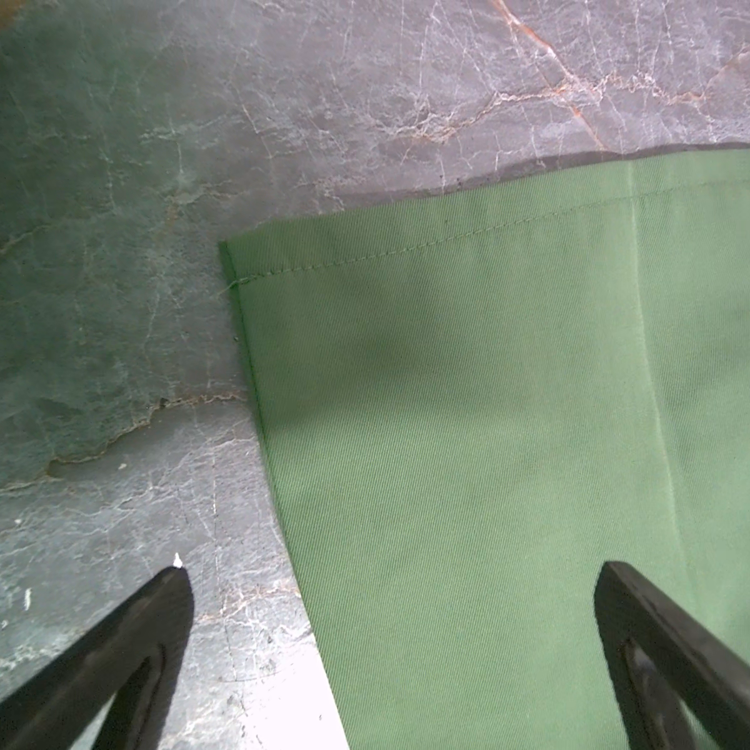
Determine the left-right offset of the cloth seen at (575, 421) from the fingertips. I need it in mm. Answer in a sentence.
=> Lining my fingers up with the cloth seen at (575, 421) takes a sideways move of 68 millimetres to the right.
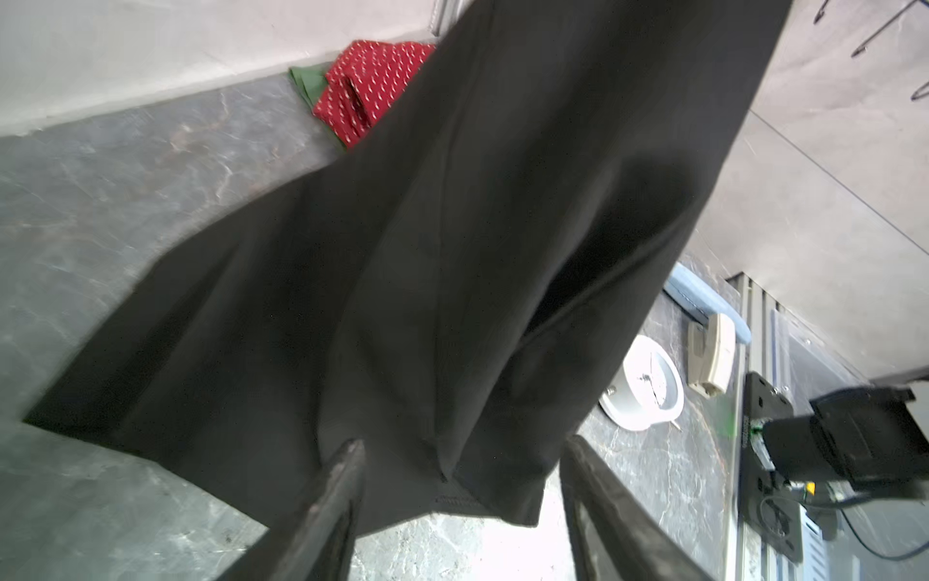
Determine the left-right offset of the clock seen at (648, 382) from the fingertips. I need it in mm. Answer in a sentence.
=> Lining my fingers up with the clock seen at (648, 382) takes a sideways move of 194 millimetres to the right.
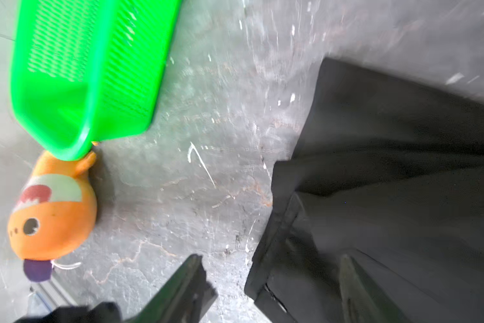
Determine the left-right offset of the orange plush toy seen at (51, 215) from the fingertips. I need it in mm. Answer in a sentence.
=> Lining my fingers up with the orange plush toy seen at (51, 215) takes a sideways move of 318 millimetres to the left.
